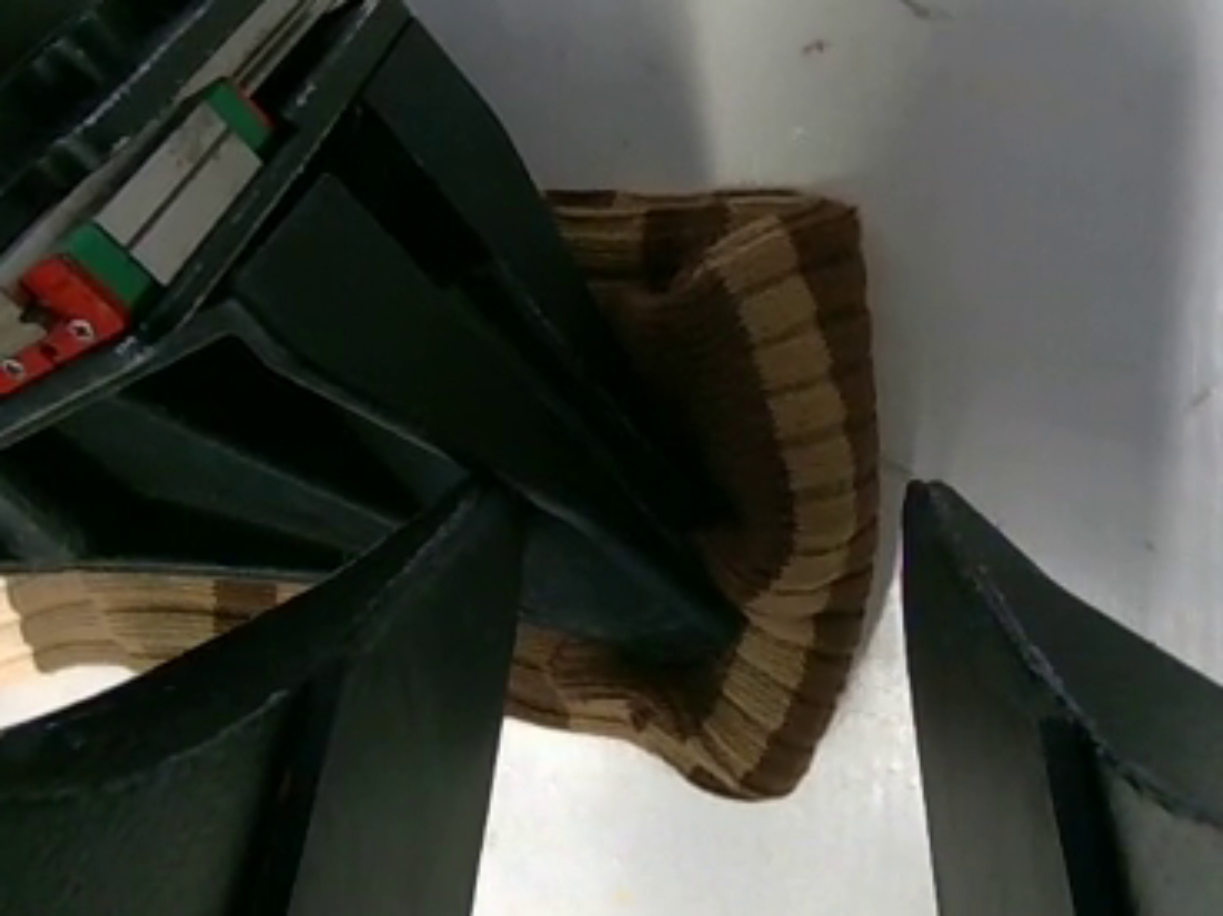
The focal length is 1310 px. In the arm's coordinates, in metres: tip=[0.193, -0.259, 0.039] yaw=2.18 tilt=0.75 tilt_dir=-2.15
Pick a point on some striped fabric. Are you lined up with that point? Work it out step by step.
Striped fabric: pixel (728, 291)
Where the gripper would land if lowered straight down: (771, 457)
Error right in the image ~ -0.006 m
Error up in the image ~ 0.021 m
Image right, in the arm's axes = (cos(yaw), sin(yaw)) = (cos(2.18), sin(2.18)) = (-0.572, 0.820)
Image up, in the arm's axes = (-sin(yaw), cos(yaw)) = (-0.820, -0.572)
Move = error right * image right + error up * image up = -0.006 * (-0.572, 0.820) + 0.021 * (-0.820, -0.572) = (-0.014, -0.017) m
Goal = tip + move = (0.193, -0.259) + (-0.014, -0.017) = (0.179, -0.276) m
Length of the move = sqrt((-0.014)**2 + (-0.017)**2) = 0.022 m
Lined up (within 0.02 m)? 0.022 >= 0.02, so no
